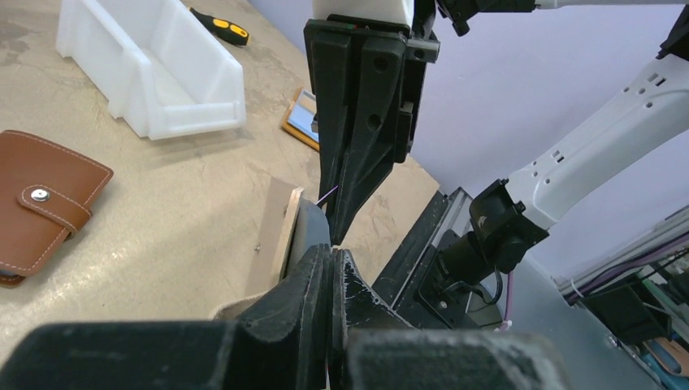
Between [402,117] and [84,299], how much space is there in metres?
0.242

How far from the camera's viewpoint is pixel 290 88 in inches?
24.04

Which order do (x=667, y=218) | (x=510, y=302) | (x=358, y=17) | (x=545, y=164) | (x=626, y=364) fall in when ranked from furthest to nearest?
(x=626, y=364), (x=667, y=218), (x=510, y=302), (x=545, y=164), (x=358, y=17)

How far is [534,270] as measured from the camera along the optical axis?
0.692 m

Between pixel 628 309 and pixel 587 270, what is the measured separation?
4.65 inches

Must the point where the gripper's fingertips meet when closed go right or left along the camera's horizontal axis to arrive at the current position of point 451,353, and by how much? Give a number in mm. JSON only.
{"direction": "right", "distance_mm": 17}

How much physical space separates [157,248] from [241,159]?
0.160m

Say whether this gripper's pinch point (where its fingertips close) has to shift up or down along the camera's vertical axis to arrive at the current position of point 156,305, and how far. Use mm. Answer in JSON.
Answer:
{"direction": "down", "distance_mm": 54}

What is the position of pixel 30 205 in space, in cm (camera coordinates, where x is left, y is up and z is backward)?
(20.7, -0.5, -22.4)

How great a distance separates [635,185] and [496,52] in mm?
345

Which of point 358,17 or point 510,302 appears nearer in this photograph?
point 358,17

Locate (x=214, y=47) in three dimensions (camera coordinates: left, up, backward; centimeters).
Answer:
(15.4, 17.0, -39.2)

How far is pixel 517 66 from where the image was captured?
2.068 ft

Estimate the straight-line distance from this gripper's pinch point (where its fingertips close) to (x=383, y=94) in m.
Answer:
0.098

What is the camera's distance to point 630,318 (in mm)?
696

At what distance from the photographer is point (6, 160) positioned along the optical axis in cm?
23.7

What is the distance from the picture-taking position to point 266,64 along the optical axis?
0.617m

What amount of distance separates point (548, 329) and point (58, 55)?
75.0 cm

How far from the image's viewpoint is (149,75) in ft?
0.988

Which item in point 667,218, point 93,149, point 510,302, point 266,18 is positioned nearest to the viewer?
point 93,149

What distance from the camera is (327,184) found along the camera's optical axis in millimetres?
218

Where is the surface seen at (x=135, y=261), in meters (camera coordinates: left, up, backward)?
(0.164, -0.048, -0.264)

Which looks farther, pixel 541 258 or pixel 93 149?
pixel 541 258

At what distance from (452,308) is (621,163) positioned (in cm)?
24.6

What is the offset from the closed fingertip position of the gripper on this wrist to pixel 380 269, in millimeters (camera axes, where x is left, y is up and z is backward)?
(-46, -64, -285)

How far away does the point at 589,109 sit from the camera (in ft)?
1.988

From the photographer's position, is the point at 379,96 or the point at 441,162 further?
the point at 441,162
